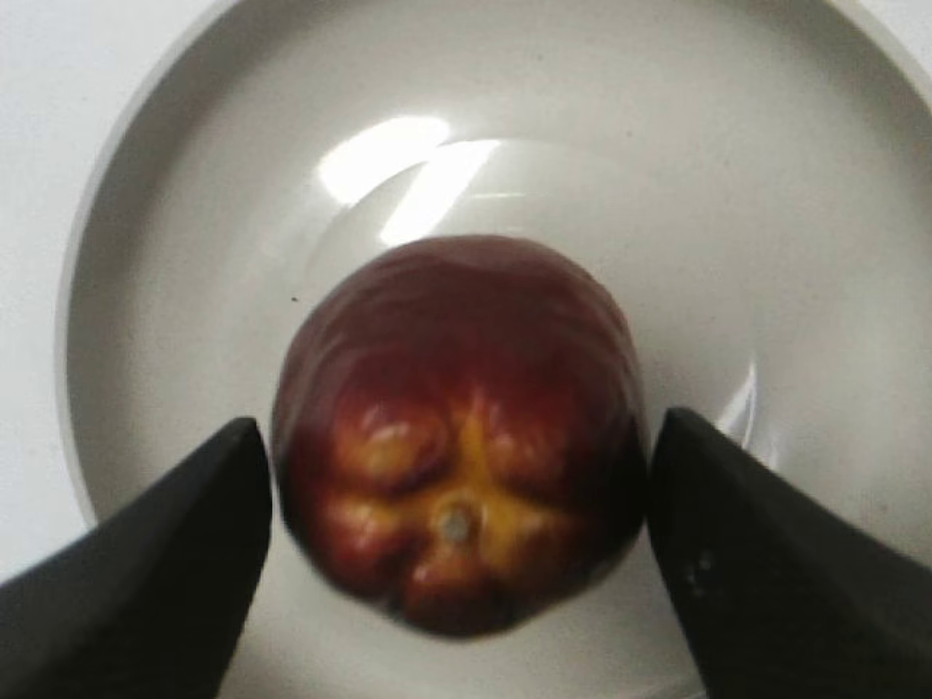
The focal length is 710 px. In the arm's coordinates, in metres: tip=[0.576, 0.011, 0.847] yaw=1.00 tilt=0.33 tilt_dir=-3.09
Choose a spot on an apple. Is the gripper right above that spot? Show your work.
Apple: pixel (457, 423)
Going straight down, the gripper lands at: (462, 472)
Offset right in the image ≈ 0.004 m
Offset up in the image ≈ 0.017 m
Image right, in the arm's axes = (cos(yaw), sin(yaw)) = (cos(1.00), sin(1.00)) = (0.540, 0.841)
Image up, in the arm's axes = (-sin(yaw), cos(yaw)) = (-0.841, 0.540)
Move = offset right × image right + offset up × image up = 0.004 × (0.540, 0.841) + 0.017 × (-0.841, 0.540) = (-0.012, 0.013) m
New position = tip + move = (0.576, 0.011) + (-0.012, 0.013) = (0.564, 0.024) m
Distance to move = √((-0.012)² + 0.013²) = 0.018 m
Lined up (within 0.02 m)? 0.018 < 0.02, so yes
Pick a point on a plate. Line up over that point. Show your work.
Plate: pixel (723, 153)
Going straight down, the gripper lands at: (462, 472)
Offset right in the image ≈ 0.049 m
Offset up in the image ≈ 0.057 m
Image right, in the arm's axes = (cos(yaw), sin(yaw)) = (cos(1.00), sin(1.00)) = (0.540, 0.841)
Image up, in the arm's axes = (-sin(yaw), cos(yaw)) = (-0.841, 0.540)
Move = offset right × image right + offset up × image up = 0.049 × (0.540, 0.841) + 0.057 × (-0.841, 0.540) = (-0.021, 0.072) m
New position = tip + move = (0.576, 0.011) + (-0.021, 0.072) = (0.555, 0.083) m
Distance to move = √((-0.021)² + 0.072²) = 0.075 m
Lined up to begin with (within 0.02 m)? 0.075 ≥ 0.02, so no
